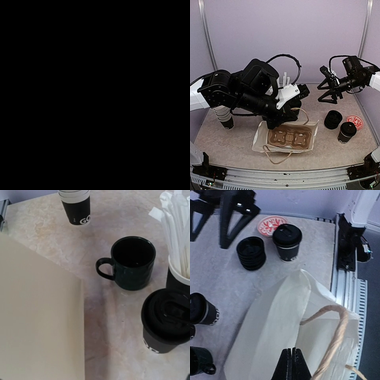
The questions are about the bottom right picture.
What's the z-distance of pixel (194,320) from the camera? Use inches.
12 inches
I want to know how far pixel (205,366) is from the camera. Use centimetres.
31 centimetres
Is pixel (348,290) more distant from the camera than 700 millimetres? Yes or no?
no
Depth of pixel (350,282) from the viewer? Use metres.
0.43 metres
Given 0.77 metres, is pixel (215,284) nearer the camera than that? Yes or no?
yes
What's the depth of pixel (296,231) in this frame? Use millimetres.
385 millimetres
